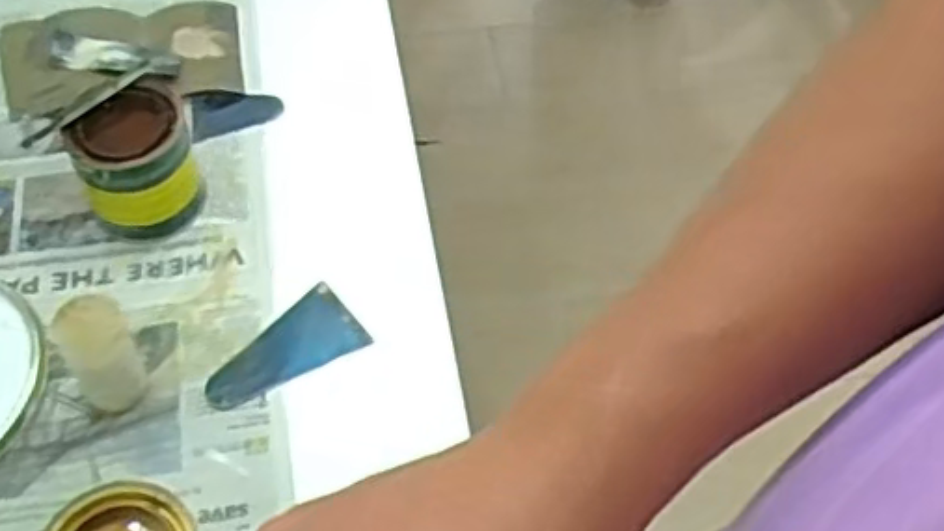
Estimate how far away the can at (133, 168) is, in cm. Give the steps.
Edge pixels: (113, 97), (170, 234)
Physical size parallel to the image plane ≈ 9.2 cm
Size in pixels = √((170 - 113)² + (234 - 97)²) = 148 px
Focal length ≈ 1040 px
Depth = focal length · physical size / size in pixels = 1040 · 9.2 / 148 = 64.6 cm
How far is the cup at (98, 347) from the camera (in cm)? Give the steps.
Edge pixels: (73, 298), (129, 410)
Physical size parallel to the image plane ≈ 6.9 cm
Size in pixels = √((129 - 73)² + (410 - 298)²) = 125 px
Depth = focal length · physical size / size in pixels = 1040 · 6.9 / 125 = 57.4 cm
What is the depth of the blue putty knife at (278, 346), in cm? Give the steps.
Edge pixels: (215, 410), (342, 301)
Physical size parallel to the image plane ≈ 9.9 cm
Size in pixels = √((342 - 215)² + (410 - 301)²) = 167 px
Depth = focal length · physical size / size in pixels = 1040 · 9.9 / 167 = 61.7 cm
